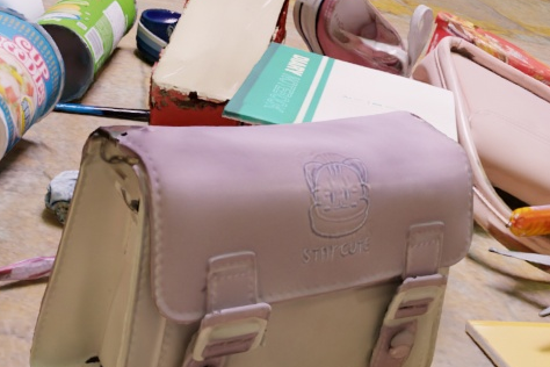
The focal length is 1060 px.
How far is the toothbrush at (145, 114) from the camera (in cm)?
90.8
